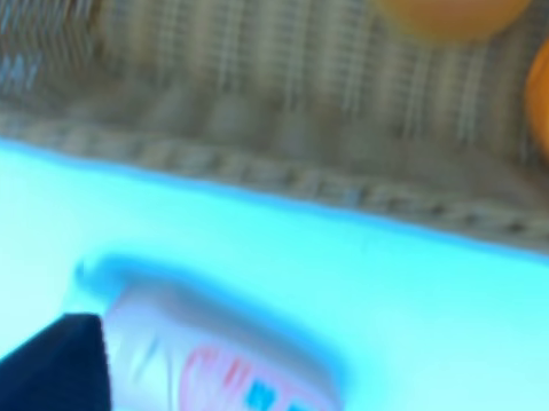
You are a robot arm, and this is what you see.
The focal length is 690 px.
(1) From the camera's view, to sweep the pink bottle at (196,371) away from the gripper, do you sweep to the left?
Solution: yes
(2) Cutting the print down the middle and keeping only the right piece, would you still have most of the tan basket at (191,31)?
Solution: no
